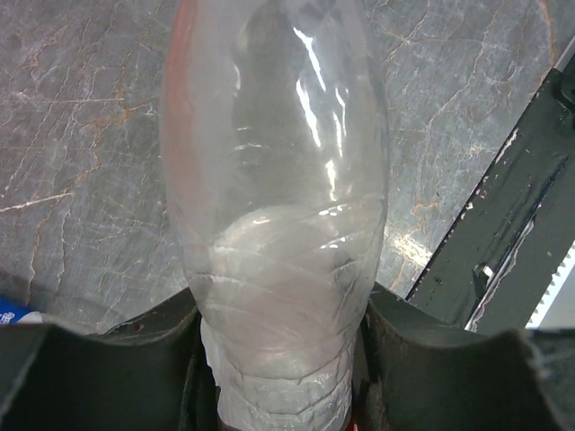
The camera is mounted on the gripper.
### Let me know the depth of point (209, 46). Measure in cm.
Close to 7.3 cm.

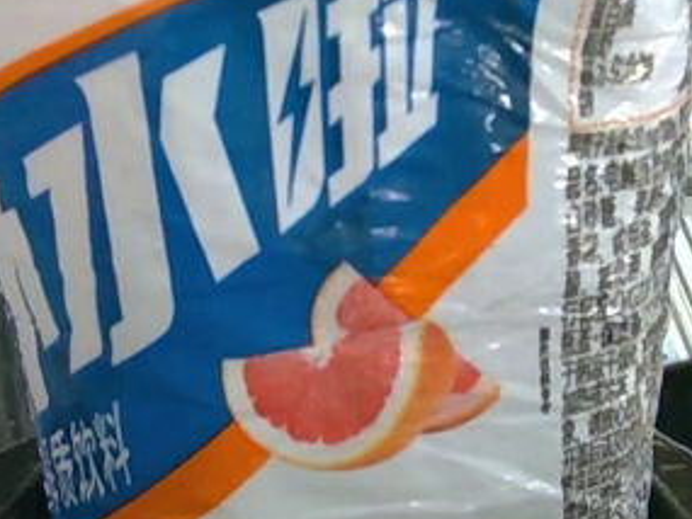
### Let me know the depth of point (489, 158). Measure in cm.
Close to 6.5 cm.

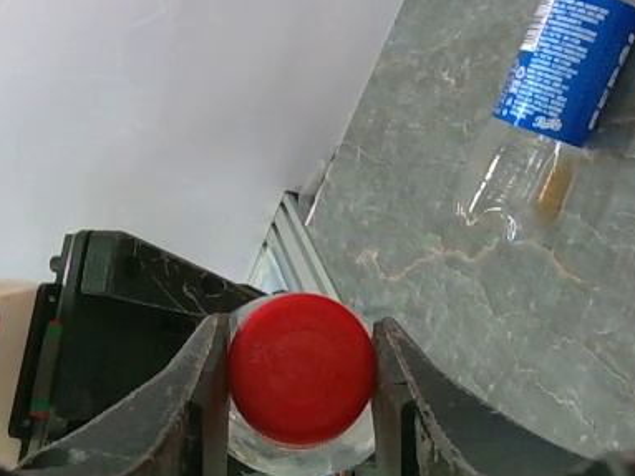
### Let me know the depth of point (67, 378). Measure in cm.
Close to 20.1 cm.

